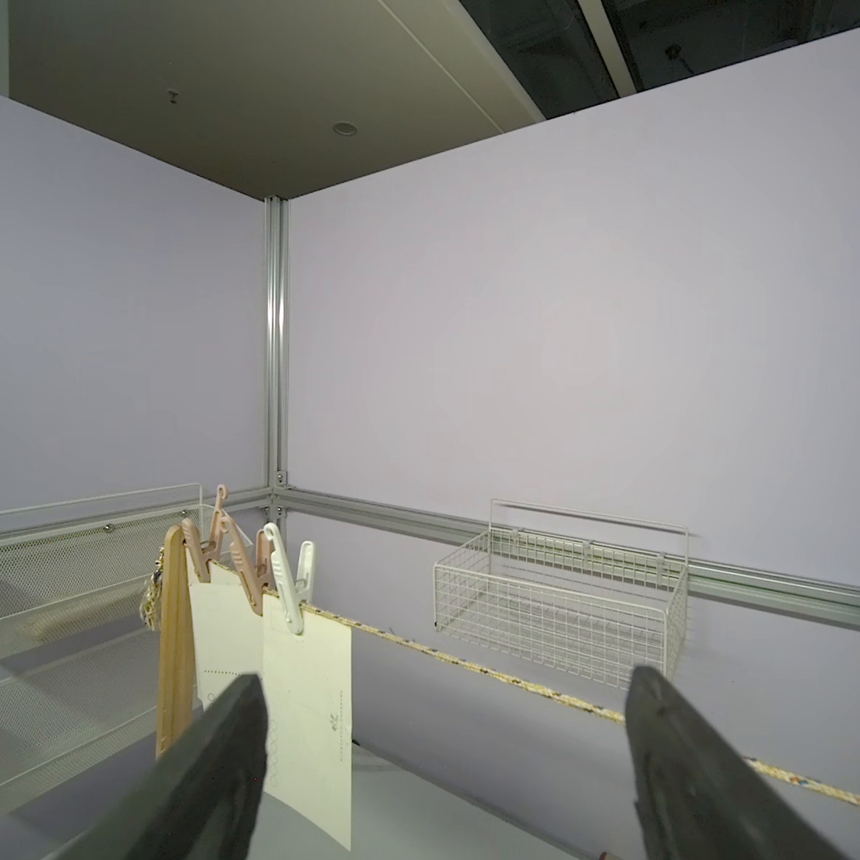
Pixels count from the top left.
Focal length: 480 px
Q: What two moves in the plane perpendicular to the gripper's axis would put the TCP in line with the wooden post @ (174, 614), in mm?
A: left by 247 mm and down by 258 mm
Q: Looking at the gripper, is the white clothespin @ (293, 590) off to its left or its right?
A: left
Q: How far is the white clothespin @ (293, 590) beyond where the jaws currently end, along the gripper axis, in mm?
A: 196 mm
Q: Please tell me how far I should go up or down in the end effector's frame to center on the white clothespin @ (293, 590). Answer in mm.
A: down by 168 mm
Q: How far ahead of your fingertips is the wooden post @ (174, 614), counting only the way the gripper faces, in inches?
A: 10.1 in
